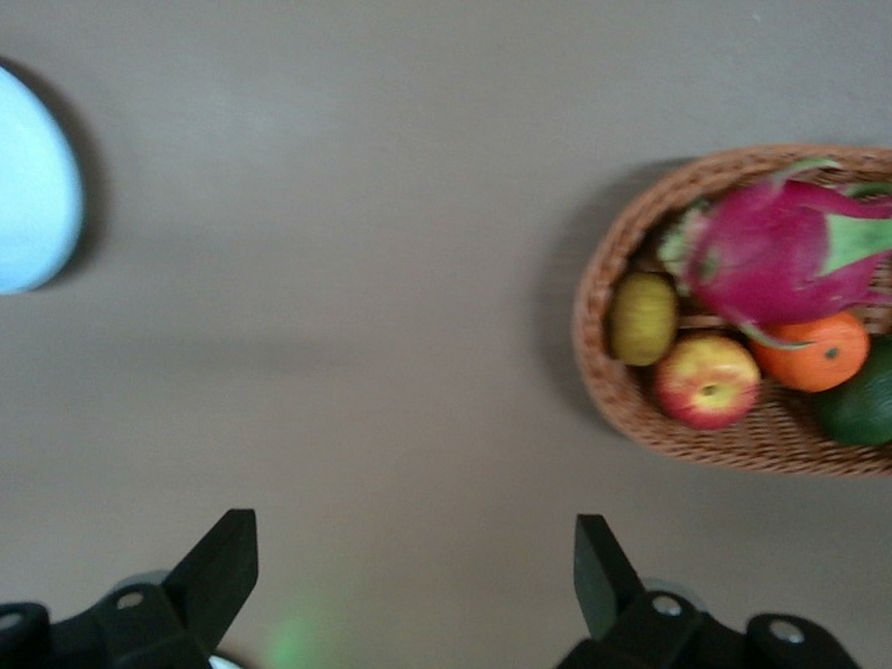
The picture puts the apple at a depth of 0.39 m.
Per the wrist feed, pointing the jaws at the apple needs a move up.
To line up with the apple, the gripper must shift right.
